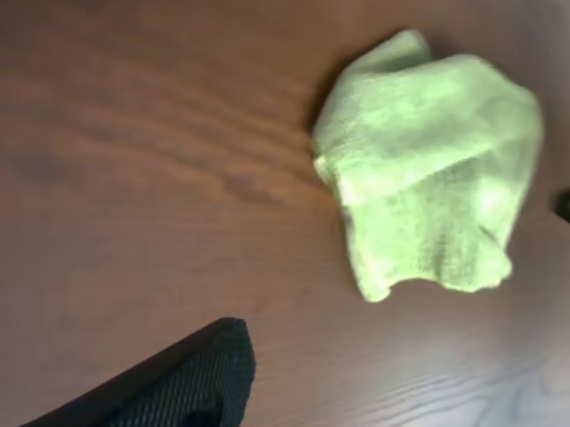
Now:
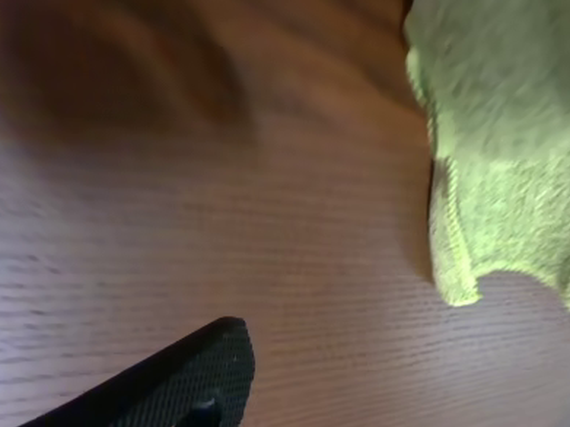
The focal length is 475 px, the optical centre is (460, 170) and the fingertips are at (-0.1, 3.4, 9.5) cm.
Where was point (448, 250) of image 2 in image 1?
[363, 265]
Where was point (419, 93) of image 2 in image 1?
[327, 178]
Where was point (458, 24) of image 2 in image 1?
[338, 139]
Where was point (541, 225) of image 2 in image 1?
[416, 243]
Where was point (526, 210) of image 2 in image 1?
[405, 237]
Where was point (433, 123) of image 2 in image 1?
[337, 189]
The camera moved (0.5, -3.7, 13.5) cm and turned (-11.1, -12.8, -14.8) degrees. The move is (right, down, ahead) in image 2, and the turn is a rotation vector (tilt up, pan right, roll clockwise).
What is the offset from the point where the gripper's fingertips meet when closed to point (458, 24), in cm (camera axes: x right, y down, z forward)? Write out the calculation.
Same point in image 1: (338, 139)
Lens distortion: small
Corrected for the turn = (338, 139) rotated by (11.1, 12.8, 14.8) degrees = (467, 30)
Disparity in x = 467 − 458 = 9 px, too small to triangulate
Depth by eye ≈ 13.4 cm
Right of the camera = (x − centre x) × depth ÷ focal length = (458 − 460) × 13.4 ÷ 475 = -0.1 cm
Down from the camera = (y − centre y) × depth ÷ focal length = (24 − 170) × 13.4 ÷ 475 = -4.1 cm
From the fingertips = (right, down, depth) − fingertips = (-0.1, -4.1, 13.4) − (-0.1, 3.4, 9.5) = (0.0, -7.5, 3.9) cm
Between the fingers? no
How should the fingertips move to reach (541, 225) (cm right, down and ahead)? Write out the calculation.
Same point in image 1: (416, 243)
Lens distortion: small
Corrected for the turn = (416, 243) rotated by (11.1, 12.8, 14.8) degrees = (516, 151)
Disparity in y = 151 − 225 = -74 px
Pixels from centre = 151 − 170 = -19 px
Depth = (focal length × move down − pixels from centre × move ahead) ÷ disparity = (475 × (-3.7) − (-19) × 13.5) ÷ (-74) = (-1757.5 − (-256.5)) ÷ (-74) = -1501 ÷ (-74) = 20.3 cm
Right of the camera = (x − centre x) × depth ÷ focal length = (541 − 460) × 20.3 ÷ 475 = 3.5 cm
Down from the camera = (y − centre y) × depth ÷ focal length = (225 − 170) × 20.3 ÷ 475 = 2.4 cm
From the fingertips = (right, down, depth) − fingertips = (3.5, 2.4, 20.3) − (-0.1, 3.4, 9.5) = (3.6, -1.0, 10.8) cm
Between the fingers? no
